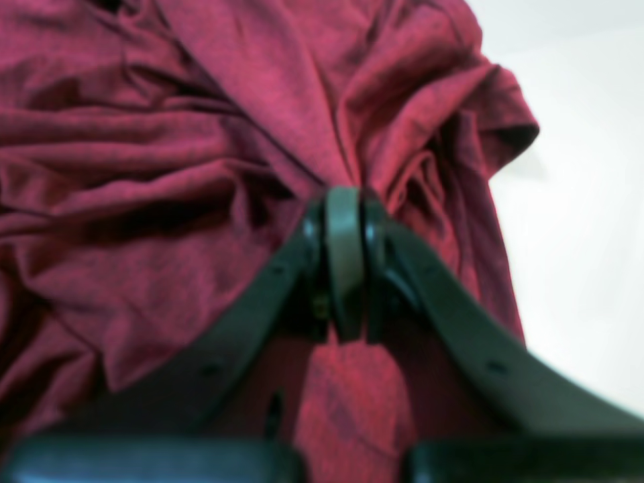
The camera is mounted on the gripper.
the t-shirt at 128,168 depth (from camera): 0.16 metres
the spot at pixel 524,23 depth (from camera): 0.23 metres
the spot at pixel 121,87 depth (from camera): 0.18 metres
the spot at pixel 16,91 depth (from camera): 0.17 metres
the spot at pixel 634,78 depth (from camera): 0.23 metres
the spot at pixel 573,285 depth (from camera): 0.19 metres
